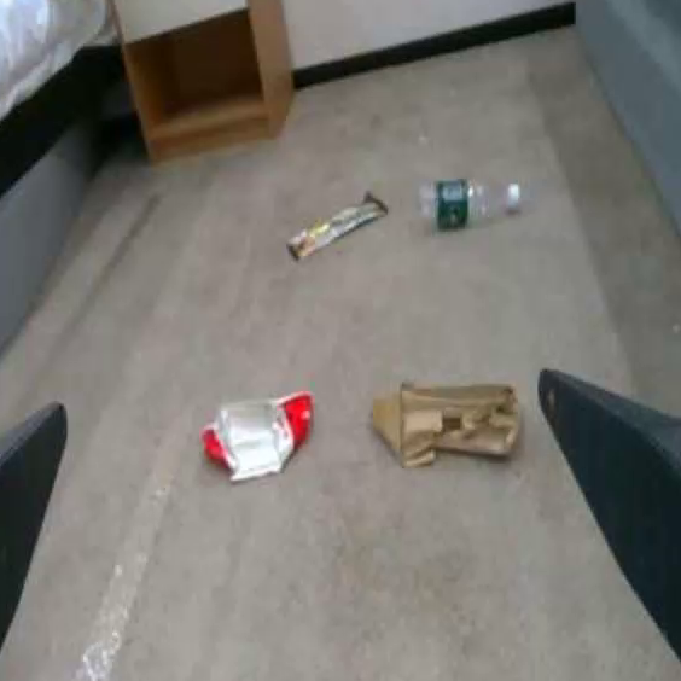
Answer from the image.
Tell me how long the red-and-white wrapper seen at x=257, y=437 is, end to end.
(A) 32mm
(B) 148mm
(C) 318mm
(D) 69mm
(B)
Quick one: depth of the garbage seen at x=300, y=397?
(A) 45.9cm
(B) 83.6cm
(B)
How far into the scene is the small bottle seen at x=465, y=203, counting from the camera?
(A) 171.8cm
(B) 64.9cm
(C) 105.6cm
(C)
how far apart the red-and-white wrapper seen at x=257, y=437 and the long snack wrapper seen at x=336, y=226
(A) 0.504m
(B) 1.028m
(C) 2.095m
(A)
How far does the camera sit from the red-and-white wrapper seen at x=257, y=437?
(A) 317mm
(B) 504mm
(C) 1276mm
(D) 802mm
(D)
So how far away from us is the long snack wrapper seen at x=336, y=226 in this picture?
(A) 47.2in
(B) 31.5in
(A)
